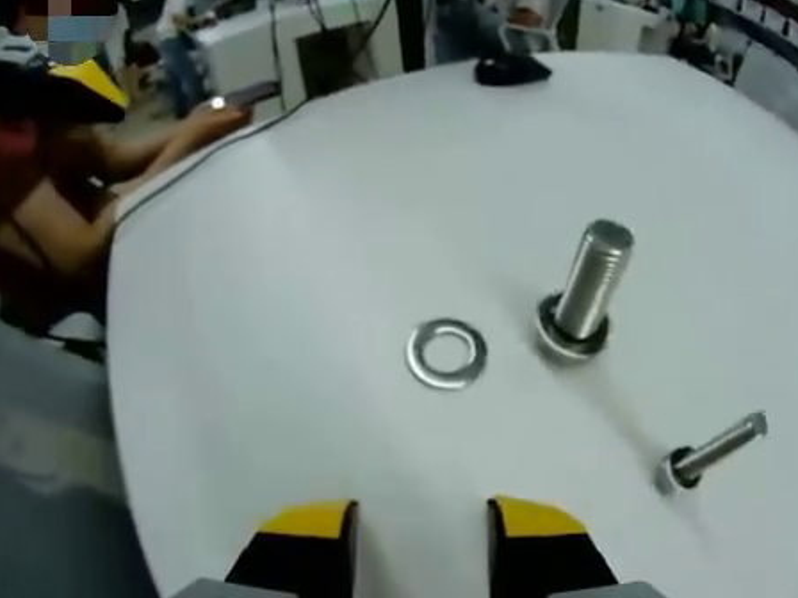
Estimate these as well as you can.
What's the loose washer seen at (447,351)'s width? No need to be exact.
Approximately 4 cm

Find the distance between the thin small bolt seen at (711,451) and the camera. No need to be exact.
Approximately 10 cm

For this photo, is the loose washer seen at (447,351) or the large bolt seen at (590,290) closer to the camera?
The large bolt

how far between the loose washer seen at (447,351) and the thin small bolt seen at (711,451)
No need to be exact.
Approximately 12 cm

